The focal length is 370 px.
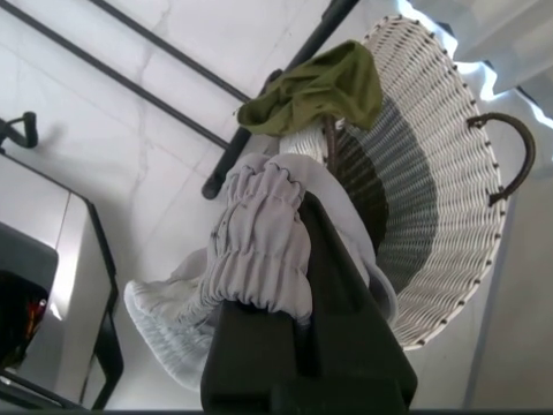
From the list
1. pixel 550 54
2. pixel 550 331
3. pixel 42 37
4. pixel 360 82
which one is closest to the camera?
pixel 360 82

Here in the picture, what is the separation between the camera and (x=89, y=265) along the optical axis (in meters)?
0.56

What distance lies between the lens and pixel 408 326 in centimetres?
57.6

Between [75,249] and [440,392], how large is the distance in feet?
3.28

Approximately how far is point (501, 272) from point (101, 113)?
1209 millimetres

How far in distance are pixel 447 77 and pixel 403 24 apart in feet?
0.39

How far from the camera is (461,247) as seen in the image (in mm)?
639

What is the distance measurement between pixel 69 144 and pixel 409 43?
2.393ft

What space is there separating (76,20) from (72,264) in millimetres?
651

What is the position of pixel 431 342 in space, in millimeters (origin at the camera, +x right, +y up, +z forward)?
(428, -376, 1063)

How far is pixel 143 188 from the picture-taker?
857mm

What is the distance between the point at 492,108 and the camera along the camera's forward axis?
133.7 centimetres

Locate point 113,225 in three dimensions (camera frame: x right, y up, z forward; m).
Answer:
(-0.368, -0.040, 0.820)

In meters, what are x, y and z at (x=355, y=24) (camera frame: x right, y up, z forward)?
(0.245, 0.571, 1.185)

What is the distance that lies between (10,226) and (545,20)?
4.675 feet

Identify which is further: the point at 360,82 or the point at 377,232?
the point at 377,232

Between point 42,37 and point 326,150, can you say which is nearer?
point 326,150

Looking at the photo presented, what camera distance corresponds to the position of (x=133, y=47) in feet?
2.98

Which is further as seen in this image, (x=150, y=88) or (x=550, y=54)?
(x=550, y=54)

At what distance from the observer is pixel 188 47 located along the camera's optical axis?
3.167 ft

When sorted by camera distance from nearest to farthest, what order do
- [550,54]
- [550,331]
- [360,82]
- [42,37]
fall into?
[360,82] < [42,37] < [550,331] < [550,54]

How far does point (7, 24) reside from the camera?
80.7 centimetres

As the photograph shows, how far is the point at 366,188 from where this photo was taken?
916 mm
